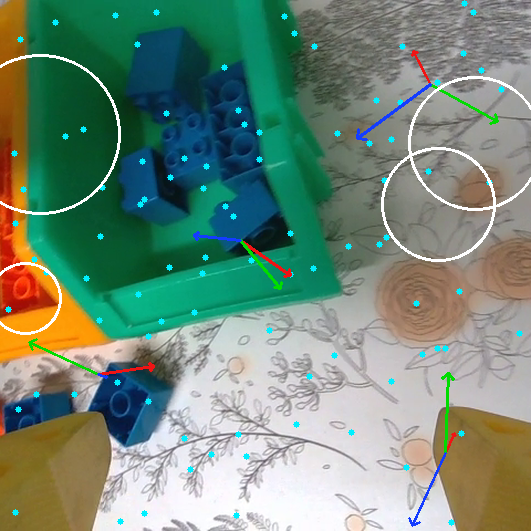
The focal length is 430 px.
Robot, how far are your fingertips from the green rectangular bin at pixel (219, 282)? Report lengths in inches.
That's about 4.0 in.
